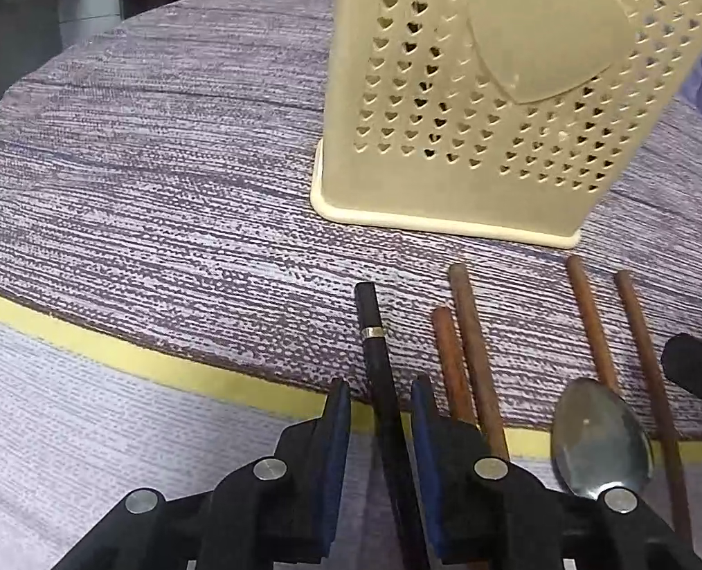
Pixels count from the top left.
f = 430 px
Depth estimate for pixel (x=521, y=449), please. (in cm) Answer in JSON.
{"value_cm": 12.7}
Depth estimate for pixel (x=40, y=227), please. (in cm) Answer in JSON.
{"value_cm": 15.6}
Depth estimate for pixel (x=546, y=348), please. (in cm) Answer in JSON.
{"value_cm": 15.2}
